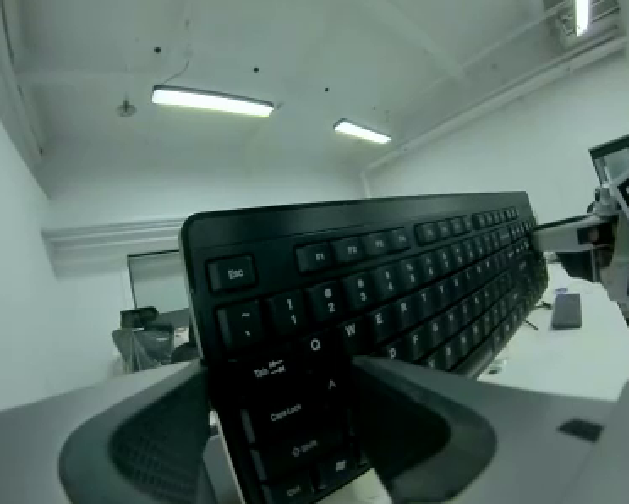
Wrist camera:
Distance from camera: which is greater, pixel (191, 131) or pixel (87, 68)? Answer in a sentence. Between pixel (191, 131) and pixel (87, 68), the object deeper in the scene is pixel (191, 131).
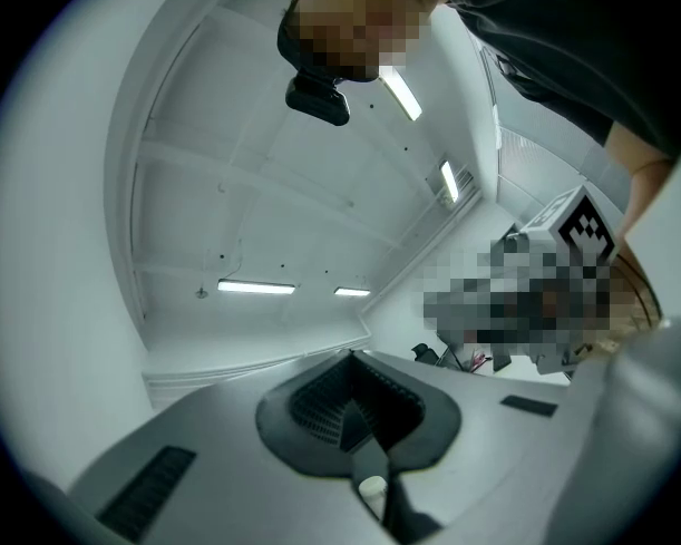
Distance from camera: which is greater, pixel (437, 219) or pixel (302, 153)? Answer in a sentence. Between pixel (437, 219) and pixel (302, 153), the object deeper in the scene is pixel (437, 219).
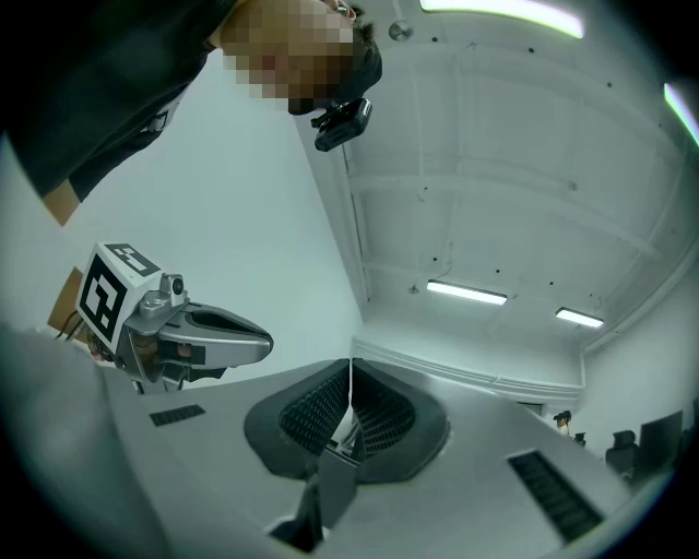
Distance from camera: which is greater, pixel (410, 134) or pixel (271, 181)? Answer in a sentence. Between pixel (410, 134) and pixel (271, 181), the object deeper in the scene is pixel (410, 134).
